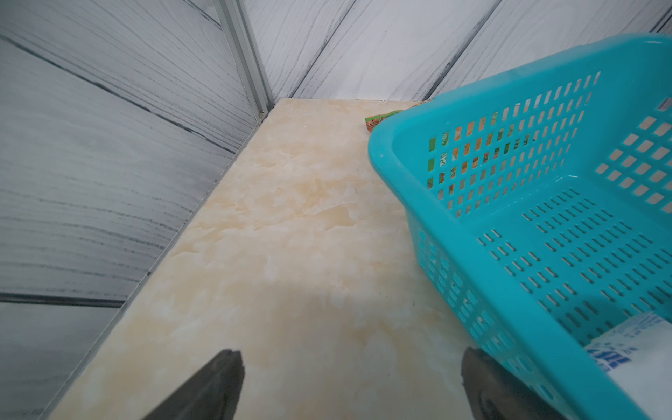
What is the depth value of pixel 140,91 in mm?
Answer:
249 millimeters
Between pixel 141,326 and pixel 140,91, what's the distance in mm?
Answer:
225 millimeters
Work out how far pixel 596,169 is from the camera's viewpoint. Give it in mm.
Answer:
233 millimeters
Is the camera closer to pixel 435,214 than to pixel 235,226? (yes/no)
Answer:
yes
